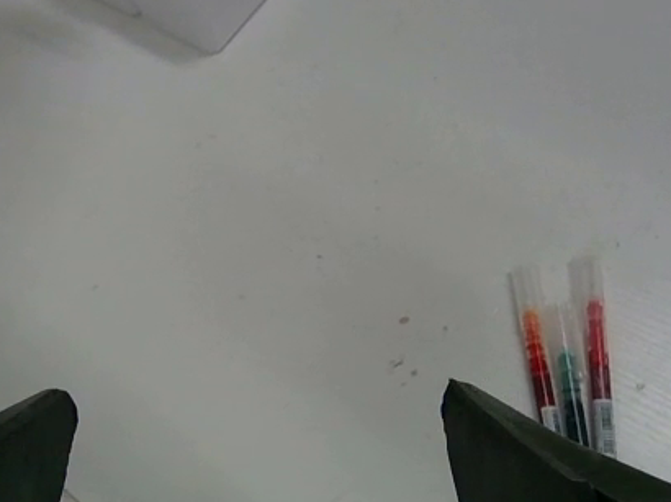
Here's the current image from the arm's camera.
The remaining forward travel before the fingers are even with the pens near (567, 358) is 4.9 in.
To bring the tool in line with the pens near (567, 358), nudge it right.
